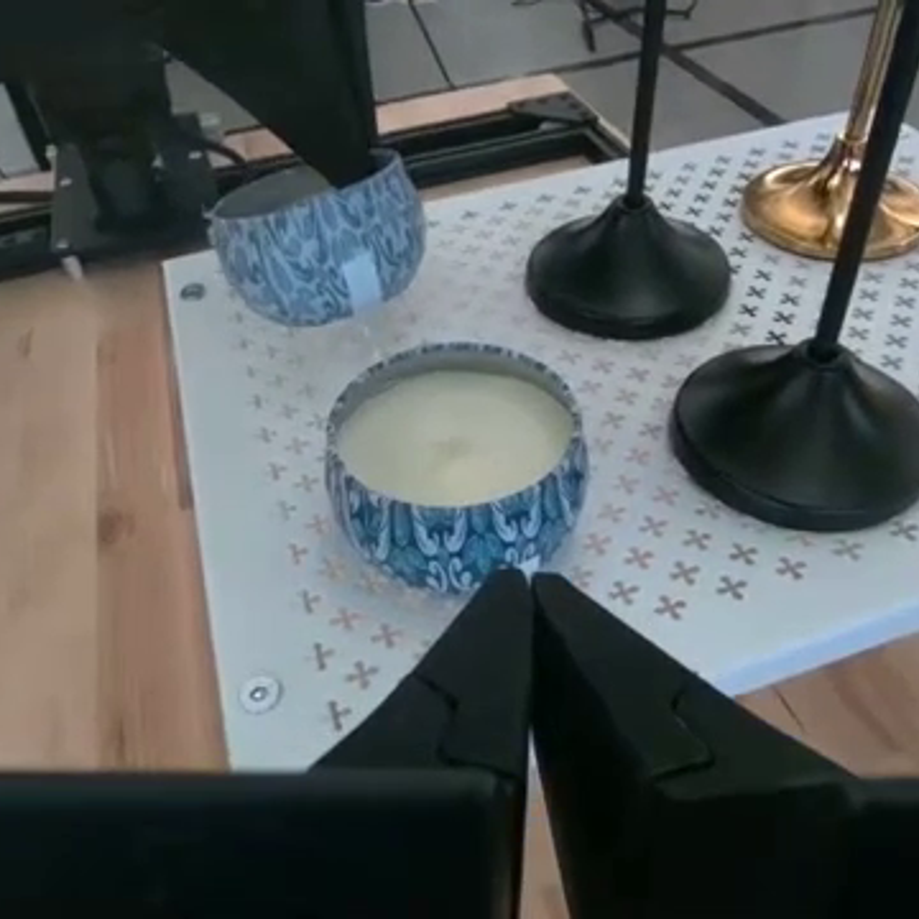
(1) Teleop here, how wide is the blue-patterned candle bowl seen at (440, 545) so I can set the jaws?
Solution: Probably around 5.7 cm.
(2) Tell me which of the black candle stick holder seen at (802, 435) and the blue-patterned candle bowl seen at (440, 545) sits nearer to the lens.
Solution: The blue-patterned candle bowl.
